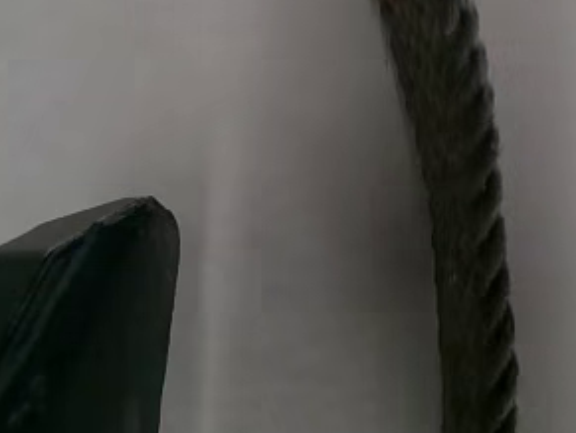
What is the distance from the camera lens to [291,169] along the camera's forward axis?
12.6 cm

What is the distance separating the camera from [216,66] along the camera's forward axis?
0.441ft

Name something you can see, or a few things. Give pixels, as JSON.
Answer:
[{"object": "strap", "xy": [458, 176]}]

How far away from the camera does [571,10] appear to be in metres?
0.123

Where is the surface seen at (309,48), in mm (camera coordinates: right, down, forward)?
(4, -28, 129)

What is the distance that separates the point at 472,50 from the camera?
0.096 metres

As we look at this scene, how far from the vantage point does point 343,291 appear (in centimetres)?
12.1

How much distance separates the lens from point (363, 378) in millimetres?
119

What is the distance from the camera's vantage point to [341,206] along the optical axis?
123 millimetres

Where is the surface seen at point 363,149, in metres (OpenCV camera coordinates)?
(0.012, -0.011, 0.123)

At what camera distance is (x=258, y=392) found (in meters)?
0.124
